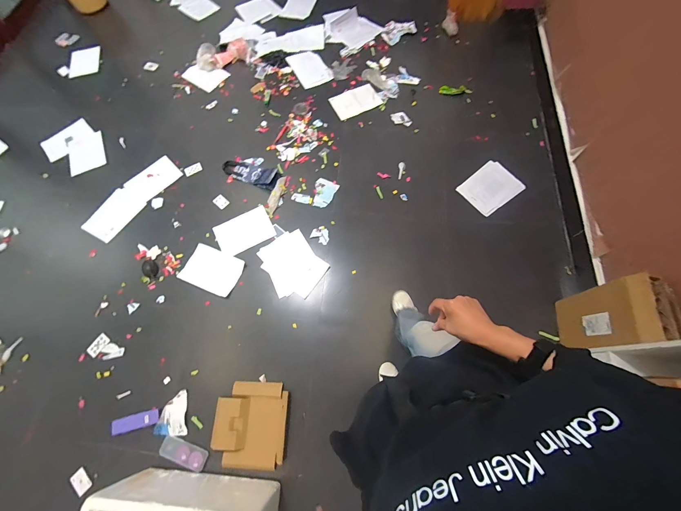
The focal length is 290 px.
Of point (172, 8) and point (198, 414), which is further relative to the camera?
point (172, 8)

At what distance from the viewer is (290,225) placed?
146.9cm

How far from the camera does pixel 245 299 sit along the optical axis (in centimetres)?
133.7

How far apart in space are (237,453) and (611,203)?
1720mm

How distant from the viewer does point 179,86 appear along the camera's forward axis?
5.932 feet

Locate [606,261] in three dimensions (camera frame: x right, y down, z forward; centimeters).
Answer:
(104.4, 2.3, 113.4)

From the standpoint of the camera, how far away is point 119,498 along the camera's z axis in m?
0.86

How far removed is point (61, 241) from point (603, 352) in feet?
7.57

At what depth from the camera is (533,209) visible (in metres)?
1.38

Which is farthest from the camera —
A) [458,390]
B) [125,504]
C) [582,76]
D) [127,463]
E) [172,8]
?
[172,8]

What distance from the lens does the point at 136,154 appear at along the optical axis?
165.7 cm

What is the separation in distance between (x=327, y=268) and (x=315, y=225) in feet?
0.78

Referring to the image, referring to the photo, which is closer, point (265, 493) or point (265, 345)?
point (265, 493)

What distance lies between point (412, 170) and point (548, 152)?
66.0 centimetres

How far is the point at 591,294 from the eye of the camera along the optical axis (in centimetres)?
103.5

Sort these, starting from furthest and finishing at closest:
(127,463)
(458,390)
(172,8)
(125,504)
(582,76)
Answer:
(172,8) → (582,76) → (127,463) → (125,504) → (458,390)

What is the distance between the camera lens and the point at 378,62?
1.75 meters

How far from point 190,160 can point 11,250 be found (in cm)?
102.2

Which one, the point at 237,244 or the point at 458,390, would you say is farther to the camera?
the point at 237,244

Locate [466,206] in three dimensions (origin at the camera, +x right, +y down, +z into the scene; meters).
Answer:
(0.623, -0.243, 1.426)

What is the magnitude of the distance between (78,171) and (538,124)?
98.38 inches

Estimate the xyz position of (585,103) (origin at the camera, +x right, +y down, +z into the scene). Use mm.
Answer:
(1045, -647, 1232)

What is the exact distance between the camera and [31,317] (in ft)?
4.51
